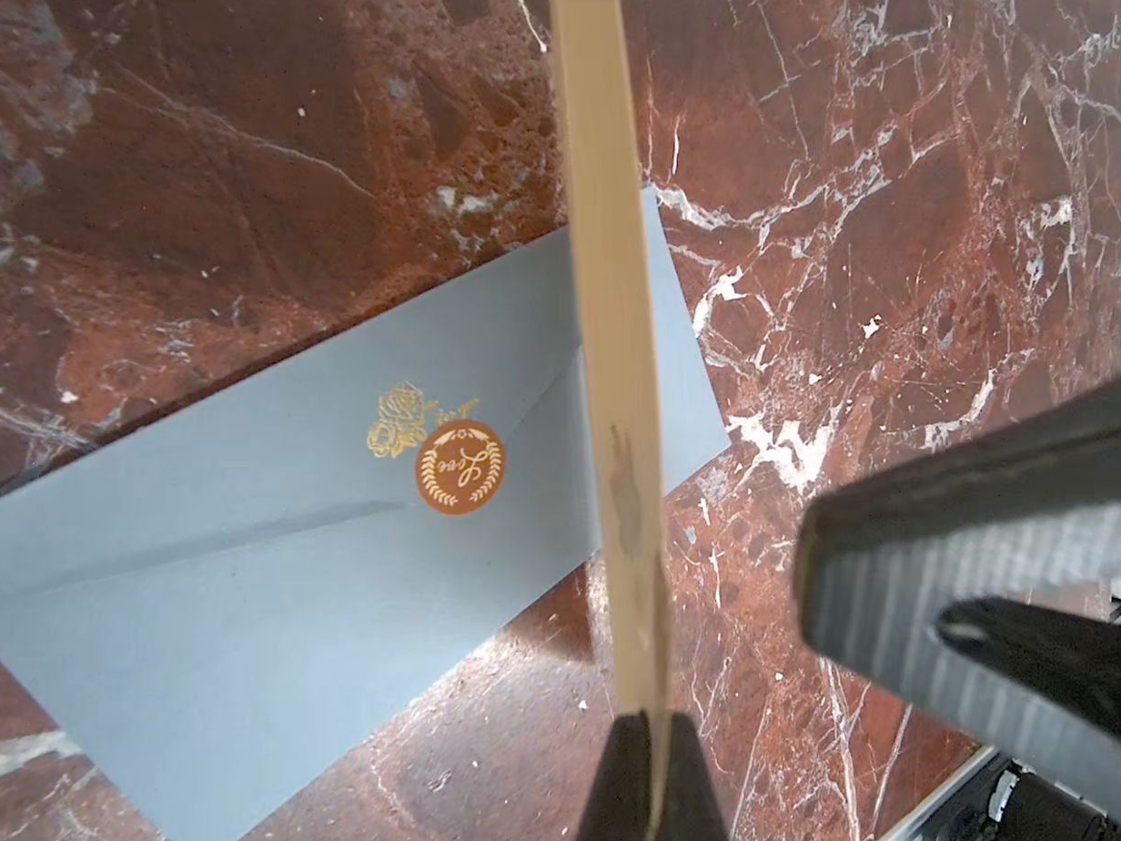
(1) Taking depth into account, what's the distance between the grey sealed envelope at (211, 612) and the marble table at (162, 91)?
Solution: Around 12.7 cm, point to point.
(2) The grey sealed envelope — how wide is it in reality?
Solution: About 11.0 cm.
